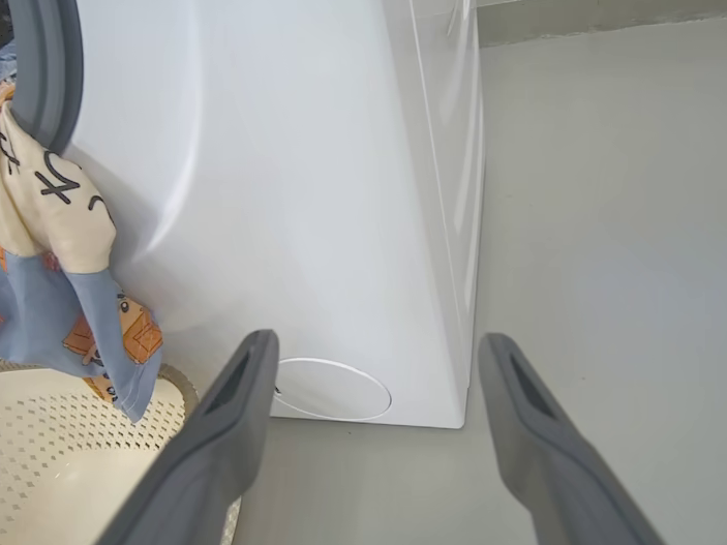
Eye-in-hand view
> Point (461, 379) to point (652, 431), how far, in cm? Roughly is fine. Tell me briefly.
From point (461, 379) to point (652, 431) it is 16 centimeters.
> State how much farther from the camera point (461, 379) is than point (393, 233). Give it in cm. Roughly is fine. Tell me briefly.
Measured from the camera, point (461, 379) sits behind point (393, 233) by 14 centimeters.
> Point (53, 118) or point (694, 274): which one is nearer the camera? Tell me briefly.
Comparing how far point (53, 118) and point (694, 274) are from the camera, the nearer is point (53, 118).
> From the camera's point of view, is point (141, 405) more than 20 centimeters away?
Yes
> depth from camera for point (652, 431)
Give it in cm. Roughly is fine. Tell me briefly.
Point (652, 431) sits 41 centimeters from the camera.
